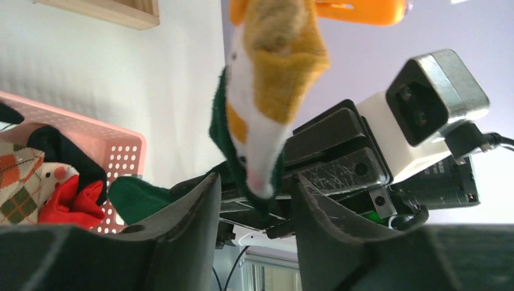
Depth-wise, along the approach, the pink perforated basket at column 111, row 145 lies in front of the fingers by 8.0 inches.
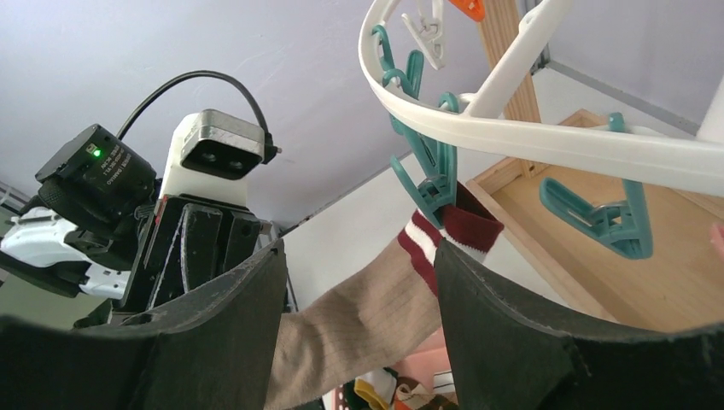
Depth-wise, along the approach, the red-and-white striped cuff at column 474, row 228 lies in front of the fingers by 1.1 inches.
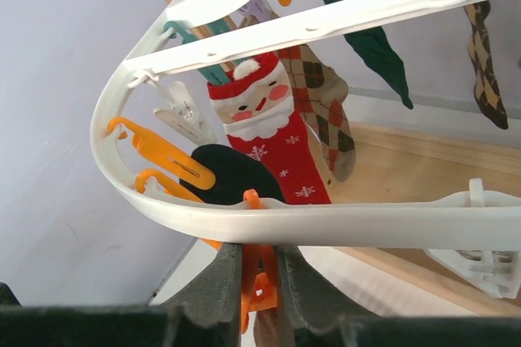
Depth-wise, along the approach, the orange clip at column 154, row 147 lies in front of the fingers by 2.8 inches.
